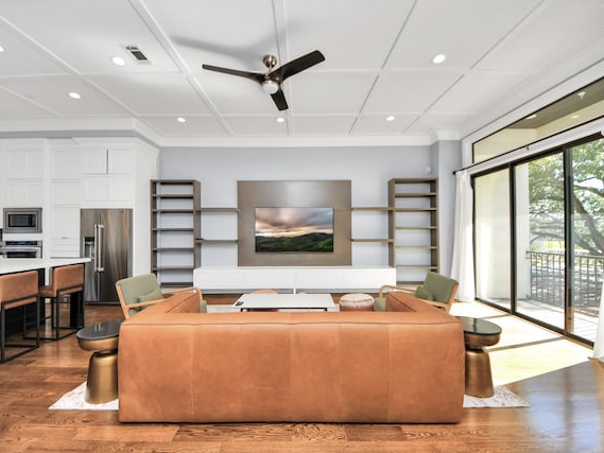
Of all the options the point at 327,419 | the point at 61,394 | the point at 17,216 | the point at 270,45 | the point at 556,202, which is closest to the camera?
the point at 327,419

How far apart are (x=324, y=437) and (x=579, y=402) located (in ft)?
5.86

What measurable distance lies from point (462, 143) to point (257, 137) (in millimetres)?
3565

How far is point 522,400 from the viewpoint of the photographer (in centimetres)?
206

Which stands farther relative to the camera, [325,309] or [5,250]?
[5,250]

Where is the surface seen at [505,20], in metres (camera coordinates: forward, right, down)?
(2.45, 1.65, -1.67)

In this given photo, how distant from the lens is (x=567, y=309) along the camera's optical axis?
3286mm

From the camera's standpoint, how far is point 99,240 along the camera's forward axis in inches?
186

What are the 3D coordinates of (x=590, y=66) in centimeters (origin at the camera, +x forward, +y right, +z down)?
(288, 274, -152)

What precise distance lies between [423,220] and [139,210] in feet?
16.0

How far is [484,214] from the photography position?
4.81 metres

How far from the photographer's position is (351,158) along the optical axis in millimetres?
5599

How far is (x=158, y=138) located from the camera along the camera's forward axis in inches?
215

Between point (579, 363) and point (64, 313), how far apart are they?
20.2ft

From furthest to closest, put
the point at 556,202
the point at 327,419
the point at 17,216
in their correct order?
the point at 17,216, the point at 556,202, the point at 327,419

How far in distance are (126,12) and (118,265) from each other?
3.64 metres

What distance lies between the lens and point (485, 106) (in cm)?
423

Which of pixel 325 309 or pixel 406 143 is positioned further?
pixel 406 143

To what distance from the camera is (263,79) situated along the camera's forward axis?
2697 millimetres

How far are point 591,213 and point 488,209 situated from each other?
5.55 ft

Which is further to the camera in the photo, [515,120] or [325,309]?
[515,120]

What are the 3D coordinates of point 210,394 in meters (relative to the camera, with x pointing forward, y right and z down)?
(1.69, -0.51, 0.94)

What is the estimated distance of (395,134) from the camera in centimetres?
542
